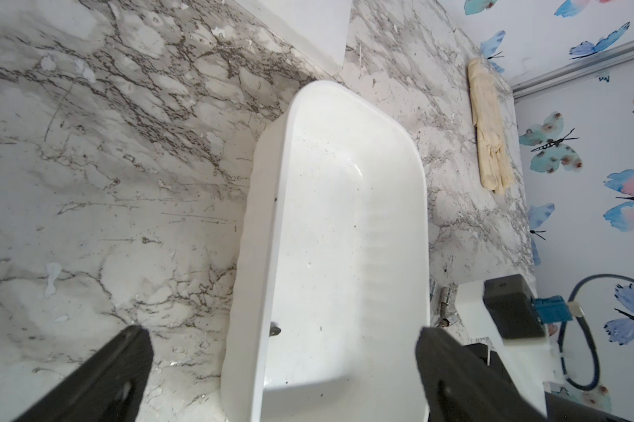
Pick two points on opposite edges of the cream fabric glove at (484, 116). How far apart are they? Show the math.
True span ~ 24.8 cm
Endpoints: (473, 59), (500, 194)
Span in pixels = sqrt((500 - 473)**2 + (194 - 59)**2) = 138 px
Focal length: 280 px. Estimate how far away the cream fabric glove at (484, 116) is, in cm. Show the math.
Distance = focal length * true span / span in pixels = 280 * 24.8 / 138 = 50.3 cm
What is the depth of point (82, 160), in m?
0.165
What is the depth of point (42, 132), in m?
0.156
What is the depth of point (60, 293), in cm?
15.0
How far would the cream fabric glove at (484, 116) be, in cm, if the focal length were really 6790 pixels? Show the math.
Distance = focal length * true span / span in pixels = 6790 * 24.8 / 138 = 1220.2 cm
